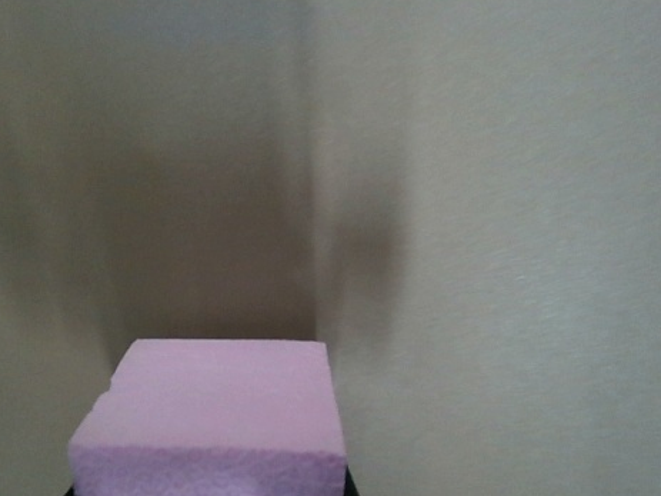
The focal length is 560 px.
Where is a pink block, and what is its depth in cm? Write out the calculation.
Position in the image: (209, 459)
Endpoints: (74, 482), (343, 482)
Apparent size = 343 - 74 = 269 px
Actual size: about 5.7 cm
Depth = focal length * actual size / apparent size = 560 * 5.7 / 269 = 11.9 cm
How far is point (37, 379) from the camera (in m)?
0.212
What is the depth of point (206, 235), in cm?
18.2
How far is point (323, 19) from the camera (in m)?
0.156
